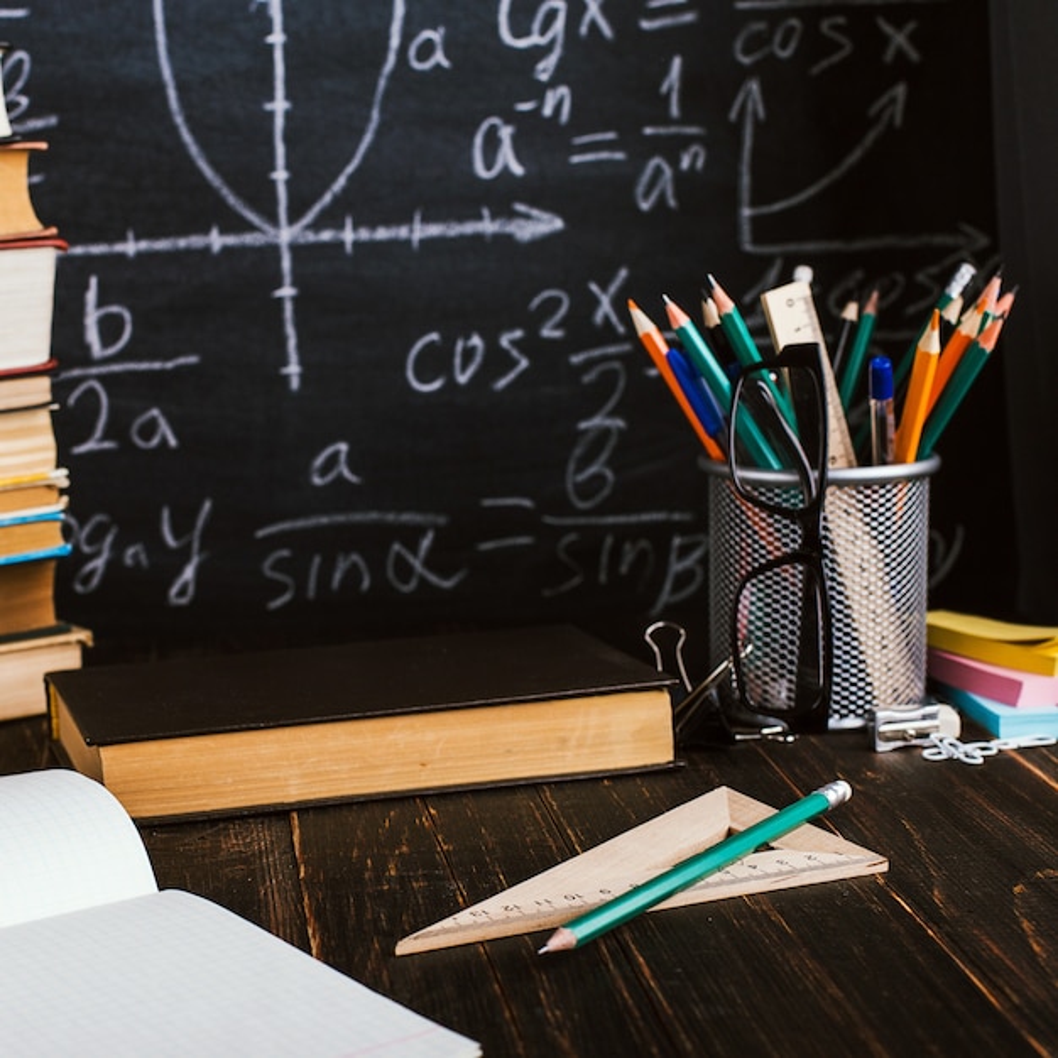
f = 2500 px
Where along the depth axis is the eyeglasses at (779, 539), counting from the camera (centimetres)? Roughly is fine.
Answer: 90 cm.
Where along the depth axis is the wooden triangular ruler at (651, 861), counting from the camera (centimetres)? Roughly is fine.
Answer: 77 cm.
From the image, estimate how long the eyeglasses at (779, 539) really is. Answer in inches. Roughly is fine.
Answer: 5 in.
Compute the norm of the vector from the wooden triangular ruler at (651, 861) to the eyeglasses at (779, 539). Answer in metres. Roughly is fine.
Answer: 0.17 m.
